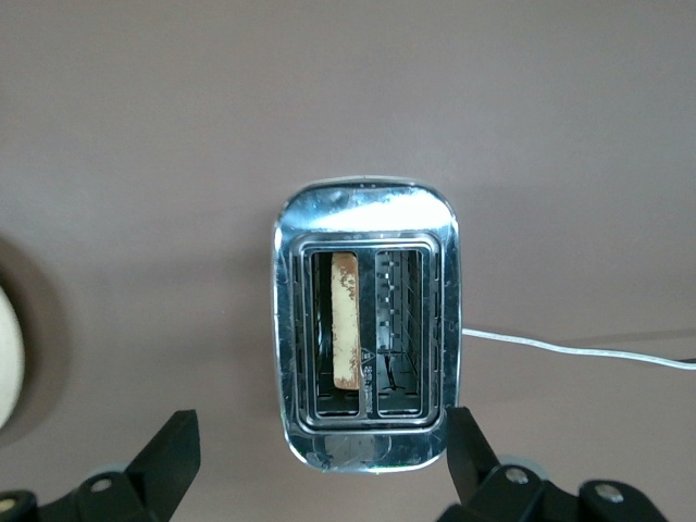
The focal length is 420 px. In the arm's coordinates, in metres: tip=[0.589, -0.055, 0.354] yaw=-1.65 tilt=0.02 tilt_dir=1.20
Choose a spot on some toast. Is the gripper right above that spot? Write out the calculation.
Toast: at (345, 322)
Going straight down, the gripper lands at: (339, 314)
Offset right in the image: about 0.005 m
Offset up in the image: about -0.007 m
Image right, in the arm's axes = (cos(yaw), sin(yaw)) = (cos(-1.65), sin(-1.65)) = (-0.079, -0.997)
Image up, in the arm's axes = (-sin(yaw), cos(yaw)) = (0.997, -0.079)
Move = offset right * image right + offset up * image up = 0.005 * (-0.079, -0.997) + (-0.007) * (0.997, -0.079) = (-0.007, -0.004) m
New position = tip + move = (0.589, -0.055) + (-0.007, -0.004) = (0.582, -0.059) m
Distance to move = sqrt((-0.007)^2 + (-0.004)^2) = 0.008 m
Lined up (within 0.02 m)? 0.008 < 0.02, so yes
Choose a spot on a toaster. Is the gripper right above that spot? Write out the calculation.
Toaster: at (367, 218)
Going straight down, the gripper lands at: (339, 314)
Offset right in the image: about 0.022 m
Offset up in the image: about 0.076 m
Image right, in the arm's axes = (cos(yaw), sin(yaw)) = (cos(-1.65), sin(-1.65)) = (-0.079, -0.997)
Image up, in the arm's axes = (-sin(yaw), cos(yaw)) = (0.997, -0.079)
Move = offset right * image right + offset up * image up = 0.022 * (-0.079, -0.997) + 0.076 * (0.997, -0.079) = (0.074, -0.028) m
New position = tip + move = (0.589, -0.055) + (0.074, -0.028) = (0.663, -0.083) m
Distance to move = sqrt(0.074^2 + (-0.028)^2) = 0.079 m
Lined up (within 0.02 m)? 0.079 >= 0.02, so no
